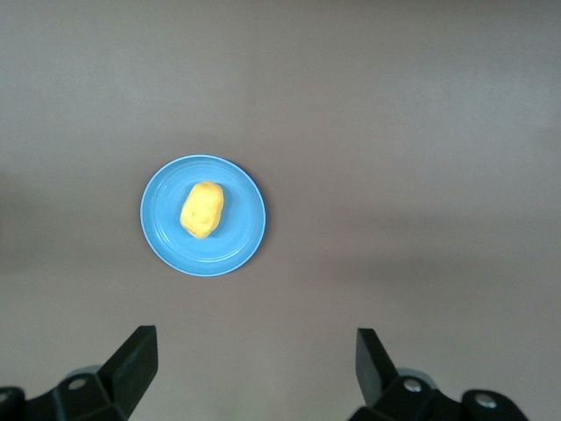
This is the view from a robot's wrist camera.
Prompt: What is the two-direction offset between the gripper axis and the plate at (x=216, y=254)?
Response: Left 95 mm; down 58 mm.

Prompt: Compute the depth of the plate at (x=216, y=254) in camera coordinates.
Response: 567 mm.

